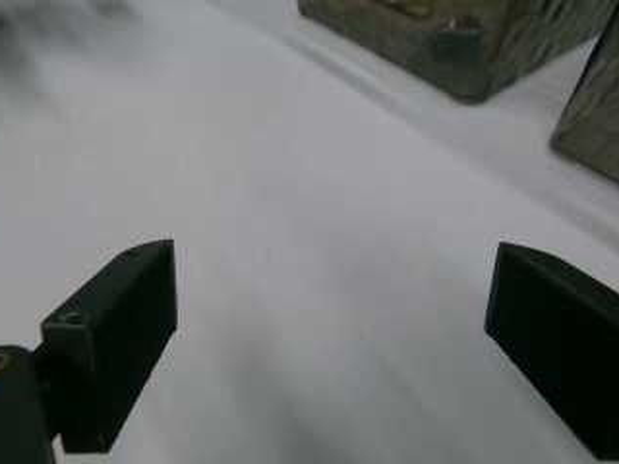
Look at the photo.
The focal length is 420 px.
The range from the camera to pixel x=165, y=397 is 12.7 centimeters.
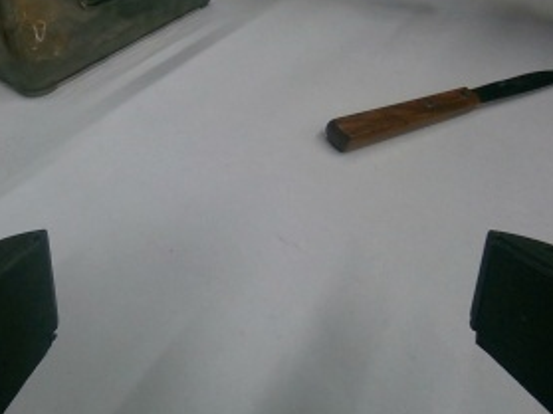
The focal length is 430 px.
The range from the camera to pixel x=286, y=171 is 19.1 centimeters.
